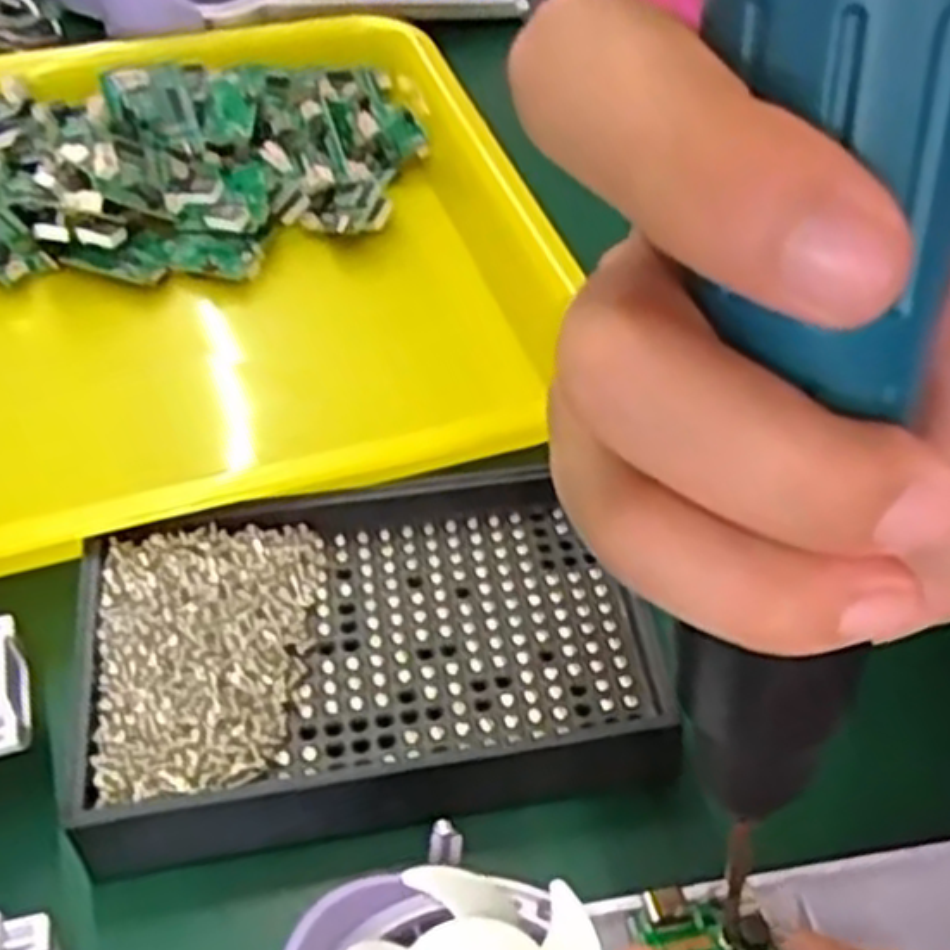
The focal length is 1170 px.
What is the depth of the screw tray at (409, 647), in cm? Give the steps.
Edges: (67, 761), (668, 658)
Actual size ~ 15.2 cm
Size in the image = sqrt((668 - 67)**2 + (761 - 658)**2) = 610 px
Depth = focal length * actual size / size in the image = 1170 * 15.2 / 610 = 29.2 cm
